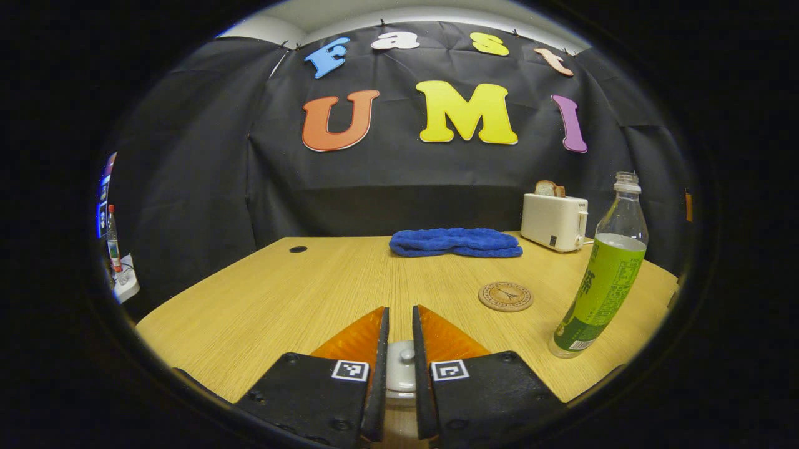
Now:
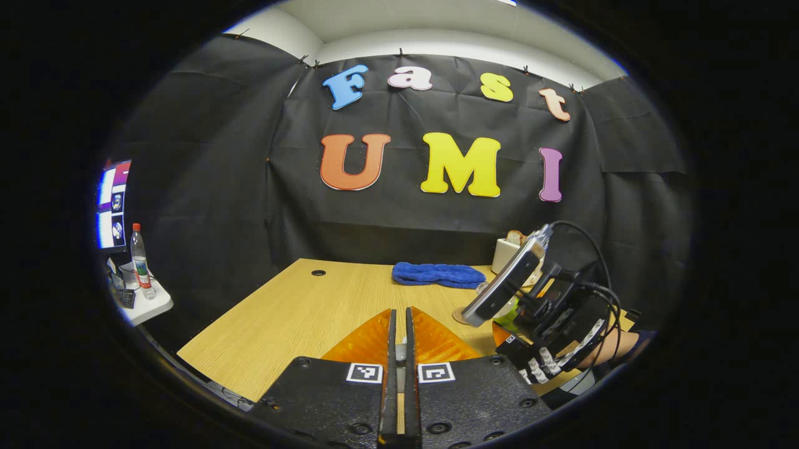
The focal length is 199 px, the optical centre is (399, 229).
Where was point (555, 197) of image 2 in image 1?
[580, 148]
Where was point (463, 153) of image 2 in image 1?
[466, 99]
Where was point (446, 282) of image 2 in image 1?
[464, 249]
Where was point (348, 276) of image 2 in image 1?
[335, 251]
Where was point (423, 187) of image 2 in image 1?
[423, 136]
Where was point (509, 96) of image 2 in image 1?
[505, 51]
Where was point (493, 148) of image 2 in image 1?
[500, 93]
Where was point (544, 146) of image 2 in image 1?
[556, 94]
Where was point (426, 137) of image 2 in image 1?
[419, 86]
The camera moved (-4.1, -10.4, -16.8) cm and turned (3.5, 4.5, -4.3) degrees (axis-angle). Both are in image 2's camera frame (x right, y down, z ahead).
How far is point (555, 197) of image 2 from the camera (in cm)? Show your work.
Match in image 1: (580, 148)
Lens distortion: too large to triangulate
Depth by eye ≈ 68.1 cm
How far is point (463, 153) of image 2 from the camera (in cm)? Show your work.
Match in image 1: (466, 99)
Lens distortion: too large to triangulate
Depth by eye ≈ 73.4 cm
